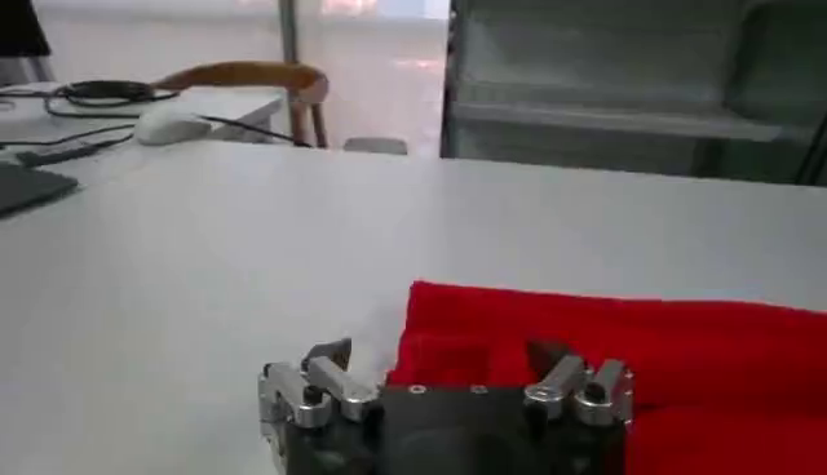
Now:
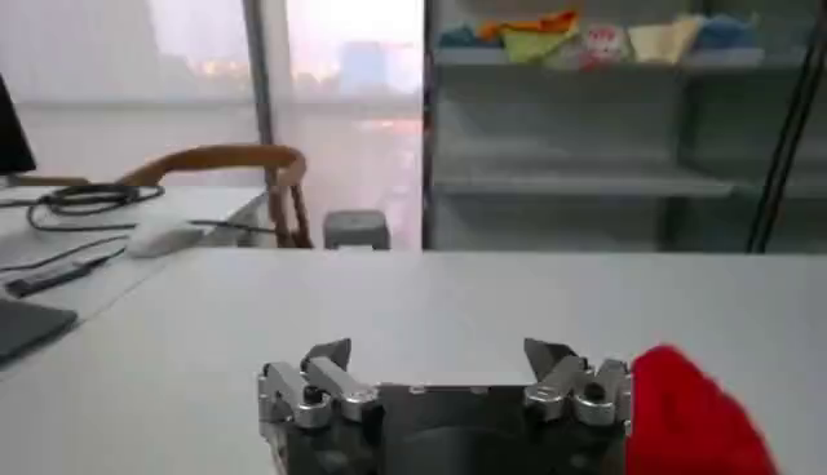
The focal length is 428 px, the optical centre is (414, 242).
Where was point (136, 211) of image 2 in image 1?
[148, 107]
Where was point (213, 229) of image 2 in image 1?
[223, 125]
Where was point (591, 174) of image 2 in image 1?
[624, 110]
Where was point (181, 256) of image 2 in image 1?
[187, 145]
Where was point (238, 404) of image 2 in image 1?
[219, 261]
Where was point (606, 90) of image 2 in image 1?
[654, 19]
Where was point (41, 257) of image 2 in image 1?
[54, 138]
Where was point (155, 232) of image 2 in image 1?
[162, 120]
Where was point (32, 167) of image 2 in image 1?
[46, 51]
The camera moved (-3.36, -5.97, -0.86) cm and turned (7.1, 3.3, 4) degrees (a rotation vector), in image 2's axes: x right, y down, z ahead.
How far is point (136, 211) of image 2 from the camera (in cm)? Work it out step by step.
In image 1: (148, 107)
Lens distortion: small
Corrected for the turn = (148, 107) rotated by (-7.1, -3.3, -4) degrees = (114, 179)
Disparity in y = 179 - 211 = -32 px
Pixels from centre = 179 - 242 = -63 px
Depth = (focal length * move down - pixels from centre * move ahead) / disparity = (428 * (-5.97) - (-63) * (-0.86)) / (-32) = (-2555.16 - 54.18) / (-32) = -2609.34 / (-32) = 81.5 cm
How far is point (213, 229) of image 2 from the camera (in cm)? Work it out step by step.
In image 1: (223, 125)
Lens distortion: small
Corrected for the turn = (223, 125) rotated by (-7.1, -3.3, -4) degrees = (192, 192)
Disparity in y = 192 - 229 = -37 px
Pixels from centre = 192 - 242 = -50 px
Depth = (focal length * move down - pixels from centre * move ahead) / disparity = (428 * (-5.97) - (-50) * (-0.86)) / (-37) = (-2555.16 - 43) / (-37) = -2598.16 / (-37) = 70.2 cm
